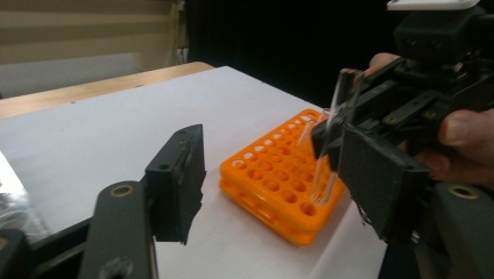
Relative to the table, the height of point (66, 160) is 0.000 m.
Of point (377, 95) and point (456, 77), point (377, 95) is lower.
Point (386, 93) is 0.174 m above the table.
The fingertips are 0.174 m off the table.
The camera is 0.235 m above the table.
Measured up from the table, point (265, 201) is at 0.042 m.
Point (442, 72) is 0.200 m above the table.
